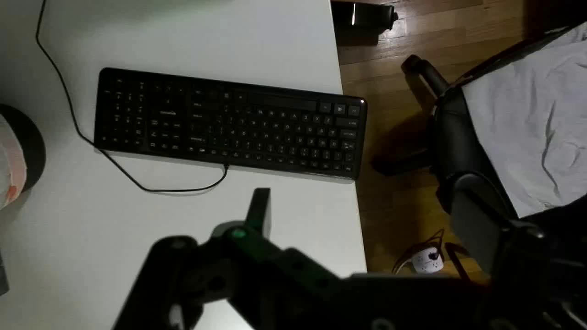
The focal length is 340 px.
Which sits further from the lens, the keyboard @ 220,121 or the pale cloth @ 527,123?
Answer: The pale cloth
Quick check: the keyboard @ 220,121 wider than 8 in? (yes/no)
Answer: No
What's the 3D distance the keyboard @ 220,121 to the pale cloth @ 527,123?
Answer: 690 mm
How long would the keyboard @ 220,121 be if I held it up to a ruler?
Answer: 442 mm
